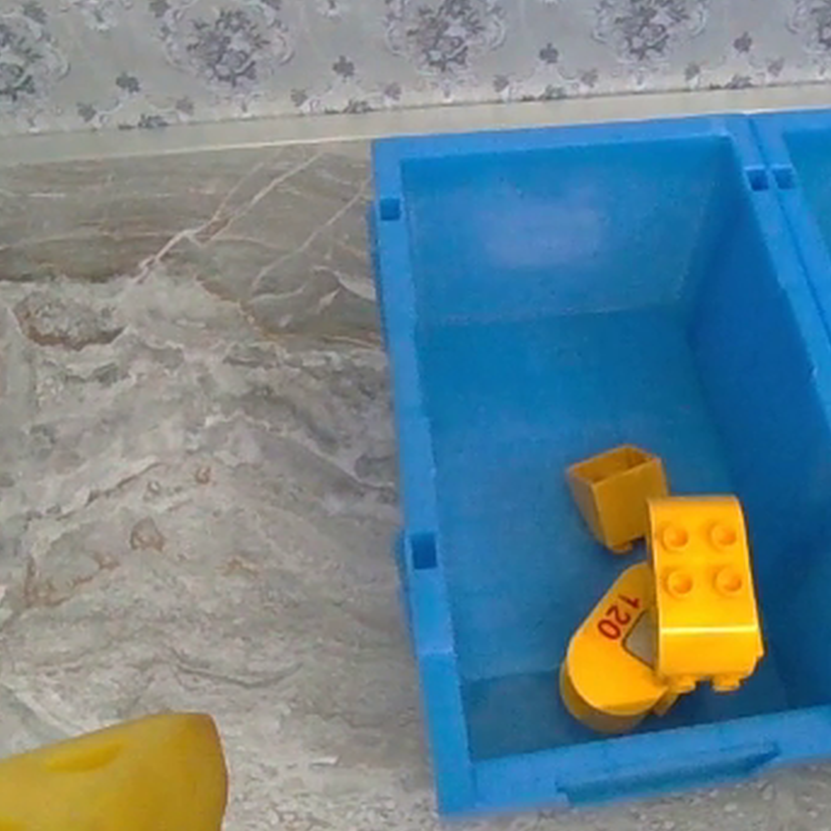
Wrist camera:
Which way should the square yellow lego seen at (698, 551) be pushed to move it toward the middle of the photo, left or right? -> left
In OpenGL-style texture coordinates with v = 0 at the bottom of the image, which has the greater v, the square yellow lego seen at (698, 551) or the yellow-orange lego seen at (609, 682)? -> the square yellow lego
